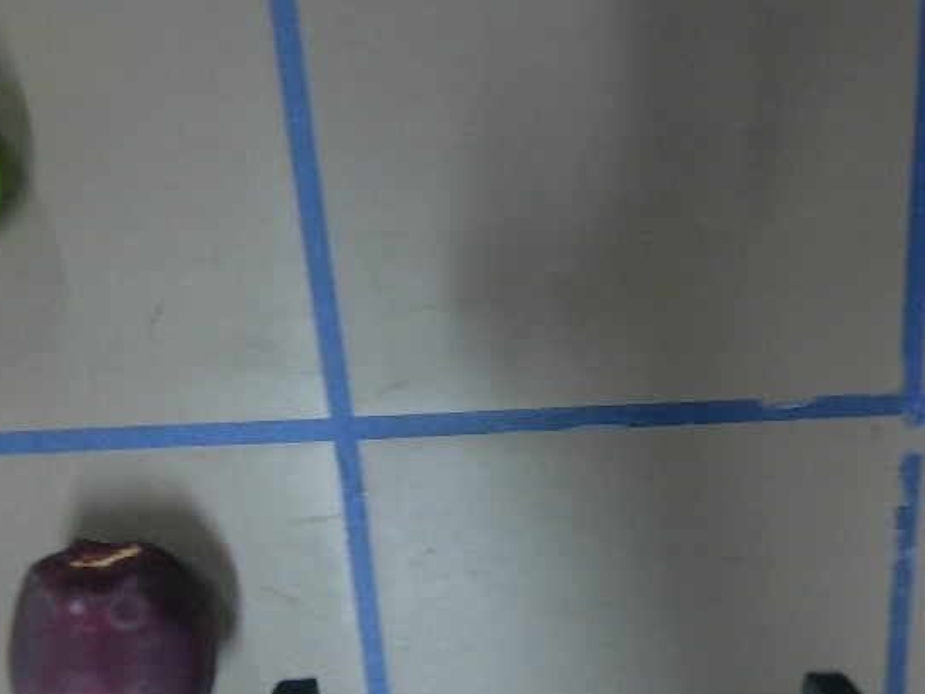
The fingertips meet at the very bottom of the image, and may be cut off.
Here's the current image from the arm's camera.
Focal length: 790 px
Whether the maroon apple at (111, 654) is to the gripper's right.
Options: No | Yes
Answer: No
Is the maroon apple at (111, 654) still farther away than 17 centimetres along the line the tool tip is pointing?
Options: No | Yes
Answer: No
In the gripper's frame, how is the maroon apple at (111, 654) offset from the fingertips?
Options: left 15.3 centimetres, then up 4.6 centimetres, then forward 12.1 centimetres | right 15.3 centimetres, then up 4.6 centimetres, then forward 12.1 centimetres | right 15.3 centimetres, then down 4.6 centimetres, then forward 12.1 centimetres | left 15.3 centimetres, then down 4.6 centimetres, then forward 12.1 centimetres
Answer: left 15.3 centimetres, then down 4.6 centimetres, then forward 12.1 centimetres
